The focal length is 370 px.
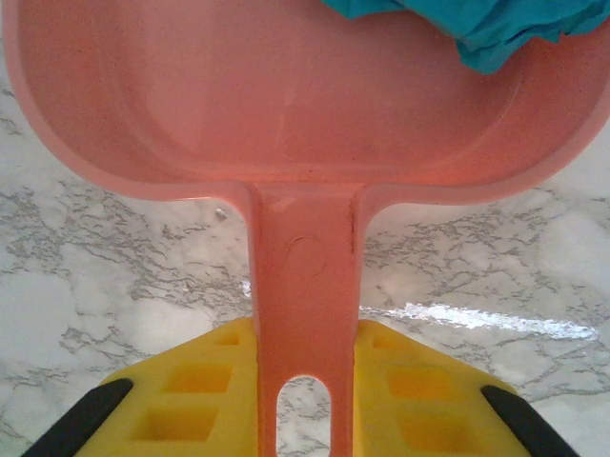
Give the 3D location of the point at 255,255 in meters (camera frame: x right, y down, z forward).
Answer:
(-0.011, 0.006, 0.084)

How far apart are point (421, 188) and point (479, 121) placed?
0.045 meters

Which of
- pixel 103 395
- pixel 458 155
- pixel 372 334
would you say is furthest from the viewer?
pixel 458 155

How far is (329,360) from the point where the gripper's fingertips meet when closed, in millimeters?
22

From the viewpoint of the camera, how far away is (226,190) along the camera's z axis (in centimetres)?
8.2

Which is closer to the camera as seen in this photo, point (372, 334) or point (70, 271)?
point (372, 334)

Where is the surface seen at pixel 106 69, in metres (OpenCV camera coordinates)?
(-0.059, -0.047, 0.110)

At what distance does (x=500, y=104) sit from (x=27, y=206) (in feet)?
0.544

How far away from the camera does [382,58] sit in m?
0.108

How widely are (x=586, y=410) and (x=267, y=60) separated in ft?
0.508

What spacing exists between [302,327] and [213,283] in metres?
0.058

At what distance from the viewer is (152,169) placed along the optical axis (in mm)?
107

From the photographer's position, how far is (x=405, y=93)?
109 mm

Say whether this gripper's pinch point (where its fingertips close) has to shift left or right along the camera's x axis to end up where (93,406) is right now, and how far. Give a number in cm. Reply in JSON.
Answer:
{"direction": "left", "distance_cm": 3.2}

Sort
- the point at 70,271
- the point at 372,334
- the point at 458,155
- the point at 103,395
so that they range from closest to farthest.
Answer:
1. the point at 103,395
2. the point at 372,334
3. the point at 458,155
4. the point at 70,271

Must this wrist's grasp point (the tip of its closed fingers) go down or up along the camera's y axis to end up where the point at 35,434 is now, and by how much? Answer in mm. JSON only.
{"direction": "down", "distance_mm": 63}

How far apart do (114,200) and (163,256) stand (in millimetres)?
26

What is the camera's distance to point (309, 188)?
0.322 feet

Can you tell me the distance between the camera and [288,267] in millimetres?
87

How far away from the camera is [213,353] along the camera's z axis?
2.99 inches

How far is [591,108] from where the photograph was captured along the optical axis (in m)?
0.079

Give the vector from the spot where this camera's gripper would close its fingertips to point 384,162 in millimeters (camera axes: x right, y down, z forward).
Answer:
(24, -49, 18)

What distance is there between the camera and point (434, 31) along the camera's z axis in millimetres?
105

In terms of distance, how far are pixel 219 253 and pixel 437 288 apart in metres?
0.075

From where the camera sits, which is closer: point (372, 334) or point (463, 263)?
point (372, 334)

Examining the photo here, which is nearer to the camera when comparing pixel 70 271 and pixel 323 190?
pixel 323 190

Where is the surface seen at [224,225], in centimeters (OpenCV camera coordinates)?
(-2.7, -0.1, 12.8)
